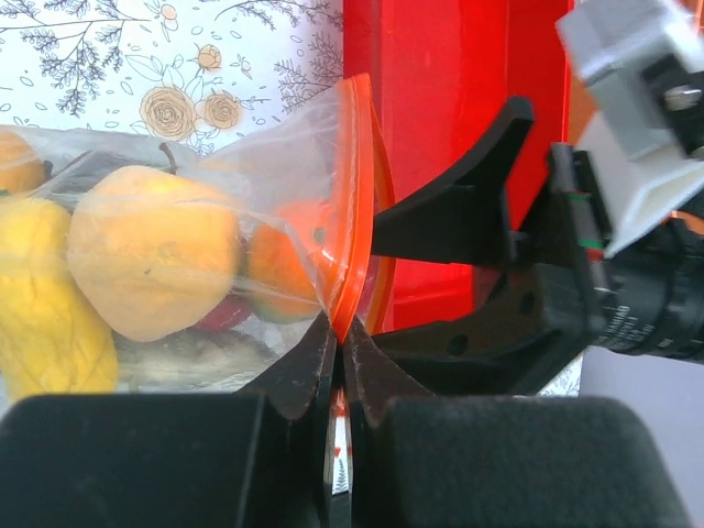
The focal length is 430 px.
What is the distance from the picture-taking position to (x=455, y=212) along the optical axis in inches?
8.97

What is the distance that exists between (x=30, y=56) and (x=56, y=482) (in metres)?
0.32

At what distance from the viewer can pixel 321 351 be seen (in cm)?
10.2

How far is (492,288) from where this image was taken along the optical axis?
0.695ft

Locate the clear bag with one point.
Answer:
(292,165)

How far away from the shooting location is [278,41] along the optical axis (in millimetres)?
359

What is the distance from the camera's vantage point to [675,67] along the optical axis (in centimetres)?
11.0

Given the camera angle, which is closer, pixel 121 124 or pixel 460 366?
pixel 460 366

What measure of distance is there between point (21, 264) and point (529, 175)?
1.685 ft

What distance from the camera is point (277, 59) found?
35.9cm

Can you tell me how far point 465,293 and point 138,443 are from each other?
1.699 feet

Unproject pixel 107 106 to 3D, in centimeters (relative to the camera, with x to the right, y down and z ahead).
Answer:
(-16.0, -10.9, 28.8)

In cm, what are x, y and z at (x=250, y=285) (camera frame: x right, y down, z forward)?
(-4.6, 0.9, 21.5)

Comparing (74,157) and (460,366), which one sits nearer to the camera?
(460,366)

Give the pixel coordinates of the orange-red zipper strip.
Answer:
(359, 197)

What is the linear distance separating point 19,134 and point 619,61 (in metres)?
0.31

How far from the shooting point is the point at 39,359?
188mm

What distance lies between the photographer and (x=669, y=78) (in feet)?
0.37

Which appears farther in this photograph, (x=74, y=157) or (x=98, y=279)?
(x=74, y=157)
